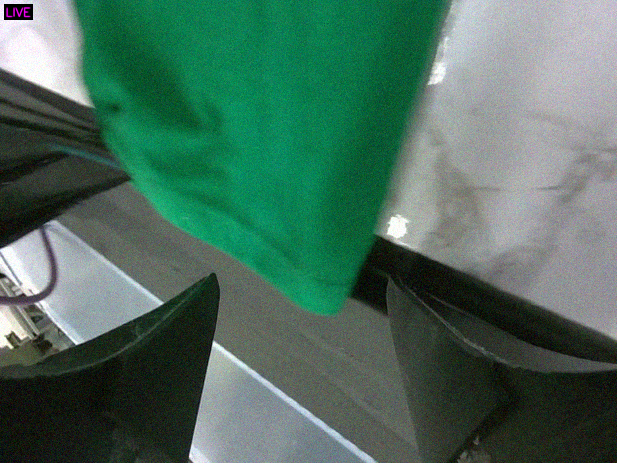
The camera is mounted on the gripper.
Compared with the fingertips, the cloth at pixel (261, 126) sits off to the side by 14 mm left.
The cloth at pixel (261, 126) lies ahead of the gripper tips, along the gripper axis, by 32 mm.
